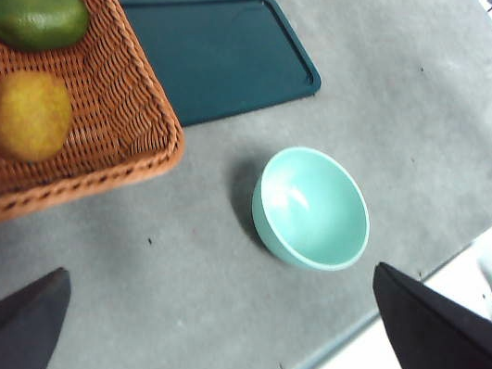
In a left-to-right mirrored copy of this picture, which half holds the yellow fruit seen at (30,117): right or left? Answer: right
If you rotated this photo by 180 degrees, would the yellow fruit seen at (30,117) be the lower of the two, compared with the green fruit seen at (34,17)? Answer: no
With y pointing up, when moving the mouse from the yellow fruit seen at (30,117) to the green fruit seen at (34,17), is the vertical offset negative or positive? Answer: positive
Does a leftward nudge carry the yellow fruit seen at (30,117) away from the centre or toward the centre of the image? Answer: away from the centre
